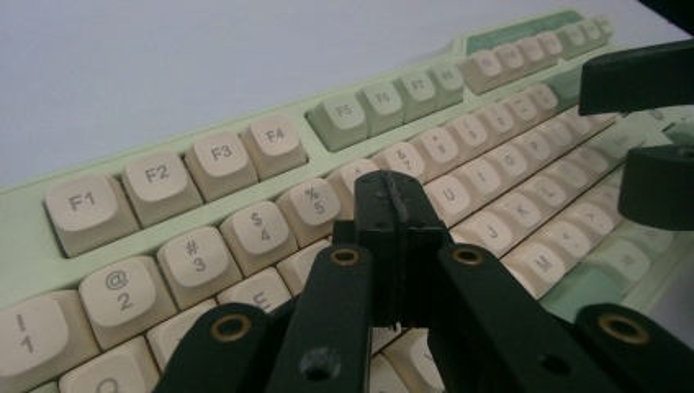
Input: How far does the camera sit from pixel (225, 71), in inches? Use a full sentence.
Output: Looking through the camera, pixel (225, 71) is about 7.2 inches away.
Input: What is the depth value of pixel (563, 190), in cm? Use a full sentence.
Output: The estimated depth of pixel (563, 190) from the camera is 15.0 centimeters.
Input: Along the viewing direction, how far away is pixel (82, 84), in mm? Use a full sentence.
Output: Measured from the camera, pixel (82, 84) is 159 millimeters away.
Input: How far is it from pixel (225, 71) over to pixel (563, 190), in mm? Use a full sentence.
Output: The straight-line distance between pixel (225, 71) and pixel (563, 190) is 170 millimeters.
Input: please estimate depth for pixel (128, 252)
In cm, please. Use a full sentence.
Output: The camera is separated from pixel (128, 252) by 9.6 centimeters.
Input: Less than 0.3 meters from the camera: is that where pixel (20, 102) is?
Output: yes
